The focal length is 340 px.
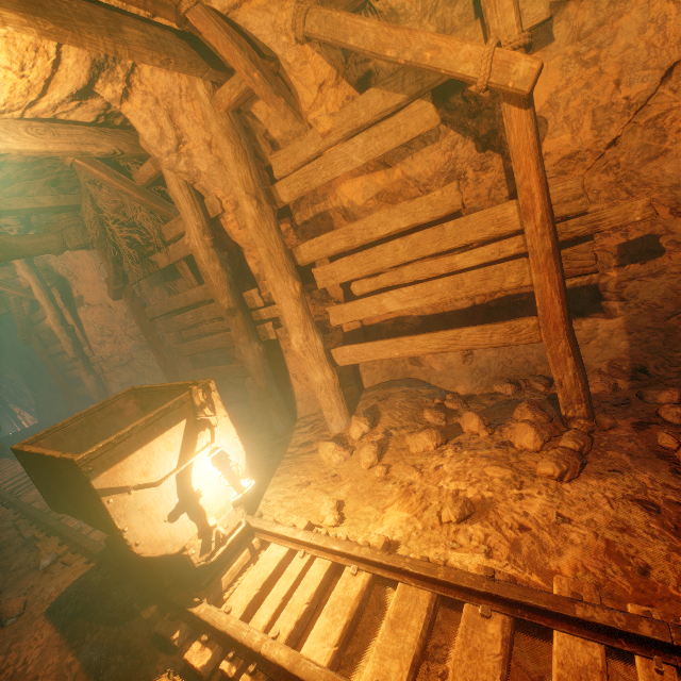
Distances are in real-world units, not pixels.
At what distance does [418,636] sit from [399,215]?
3149 millimetres

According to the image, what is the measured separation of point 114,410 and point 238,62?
11.2 ft

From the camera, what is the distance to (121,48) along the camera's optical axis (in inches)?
102

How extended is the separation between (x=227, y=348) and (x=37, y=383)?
38.3ft

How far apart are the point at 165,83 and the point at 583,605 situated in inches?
213

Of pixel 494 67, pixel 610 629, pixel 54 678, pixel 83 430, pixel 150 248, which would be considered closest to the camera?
pixel 610 629

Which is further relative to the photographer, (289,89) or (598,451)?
(289,89)

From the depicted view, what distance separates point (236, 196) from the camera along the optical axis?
386cm

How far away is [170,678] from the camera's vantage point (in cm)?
227

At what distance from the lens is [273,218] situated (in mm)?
3838

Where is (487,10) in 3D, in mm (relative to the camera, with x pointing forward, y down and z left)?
(2197, -2132, -951)

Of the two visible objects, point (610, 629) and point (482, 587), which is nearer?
point (610, 629)

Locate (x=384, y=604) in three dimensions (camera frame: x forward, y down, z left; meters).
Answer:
(2.19, 1.70, -0.28)

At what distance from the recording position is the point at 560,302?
266 centimetres

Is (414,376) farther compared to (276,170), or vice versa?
(414,376)

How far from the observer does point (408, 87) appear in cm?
283

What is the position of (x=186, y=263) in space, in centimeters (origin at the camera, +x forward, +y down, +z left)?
(530, -120, 239)

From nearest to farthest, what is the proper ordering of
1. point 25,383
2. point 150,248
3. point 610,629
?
point 610,629, point 150,248, point 25,383

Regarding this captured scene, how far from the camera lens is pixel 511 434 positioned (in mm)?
3021

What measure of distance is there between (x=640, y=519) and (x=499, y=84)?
2851 millimetres

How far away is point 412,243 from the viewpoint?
3326 mm

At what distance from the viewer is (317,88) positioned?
3.04 meters

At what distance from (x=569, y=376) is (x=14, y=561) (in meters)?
6.69
